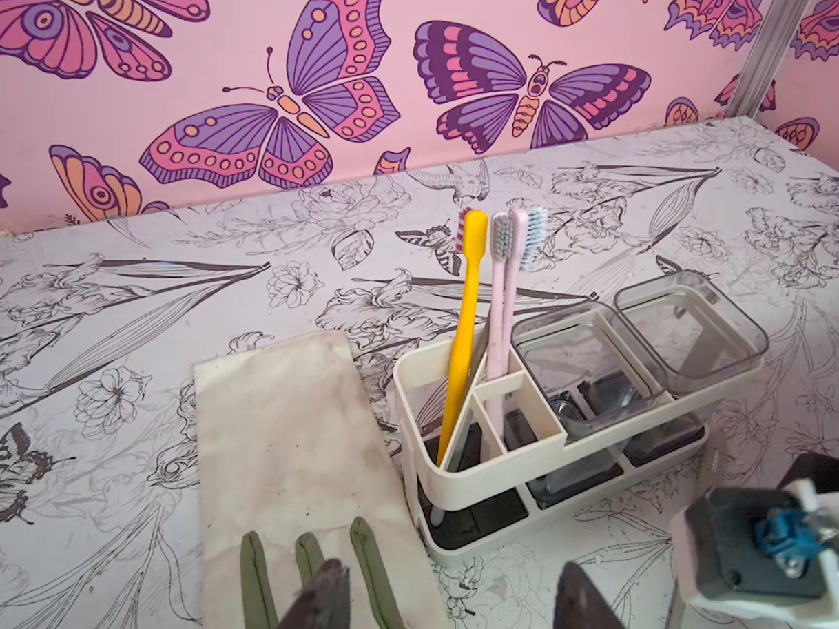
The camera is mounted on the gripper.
left or right from the gripper to the holder at (408, 421) - Left
the holder at (408, 421) along-axis offset from the fingertips - 129 millimetres
fingertip approach offset of the yellow toothbrush at (467, 320) - 173 millimetres
sideways move to the yellow toothbrush at (467, 320) - Right: 8 millimetres
